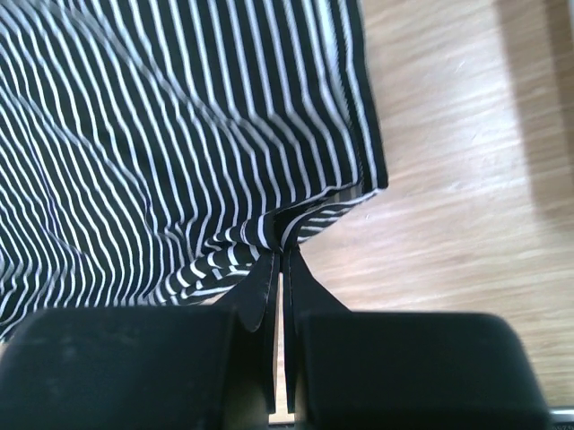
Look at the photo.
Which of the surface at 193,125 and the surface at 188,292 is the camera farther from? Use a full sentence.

Of the surface at 193,125 and the surface at 188,292, the one sitting further away is the surface at 188,292.

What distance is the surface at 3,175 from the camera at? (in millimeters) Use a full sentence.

The range from the camera to the surface at 3,175 is 260 mm.

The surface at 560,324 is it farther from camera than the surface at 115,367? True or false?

True

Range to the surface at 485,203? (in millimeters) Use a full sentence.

From where the picture was taken, the surface at 485,203 is about 194 mm away.

